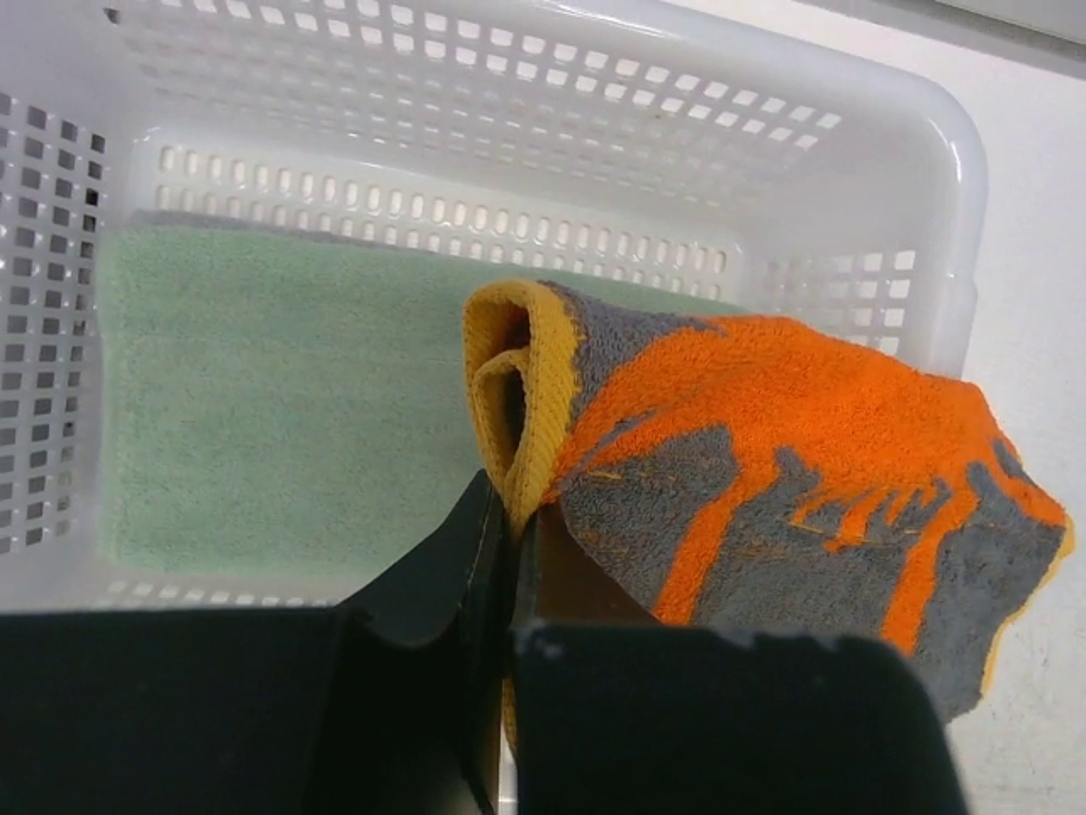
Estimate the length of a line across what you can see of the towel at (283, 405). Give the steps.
Actual size ≈ 13.7 cm
Edge pixels: (255, 577), (311, 235)
Size in the image = √((311 − 255)² + (577 − 235)²) = 347 px
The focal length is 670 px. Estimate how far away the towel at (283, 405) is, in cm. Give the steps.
Depth = focal length × actual size ÷ size in the image = 670 × 13.7 ÷ 347 = 26.5 cm
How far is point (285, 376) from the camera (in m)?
0.259
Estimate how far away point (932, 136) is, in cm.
21.8
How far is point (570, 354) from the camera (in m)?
0.131
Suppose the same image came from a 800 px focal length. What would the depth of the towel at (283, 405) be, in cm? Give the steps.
Depth = focal length × actual size ÷ size in the image = 800 × 13.7 ÷ 347 = 31.6 cm
